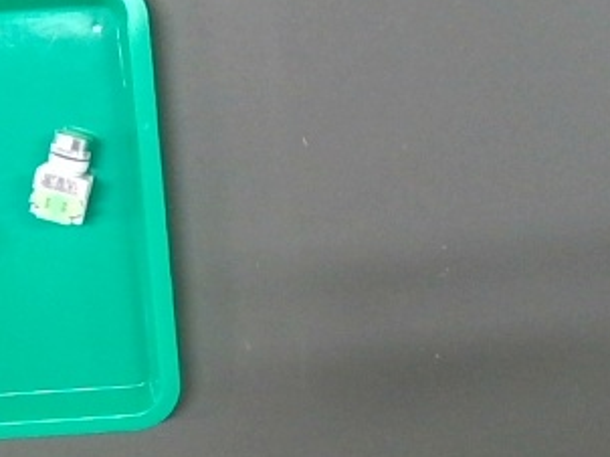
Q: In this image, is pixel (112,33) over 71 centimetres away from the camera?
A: No
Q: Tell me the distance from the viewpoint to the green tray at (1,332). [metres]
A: 0.573 metres
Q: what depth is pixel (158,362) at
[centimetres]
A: 56.7 centimetres
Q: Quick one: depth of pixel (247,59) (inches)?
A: 21.9 inches
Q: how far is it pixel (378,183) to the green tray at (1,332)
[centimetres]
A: 30.5 centimetres
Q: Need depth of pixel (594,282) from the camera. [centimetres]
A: 61.7 centimetres
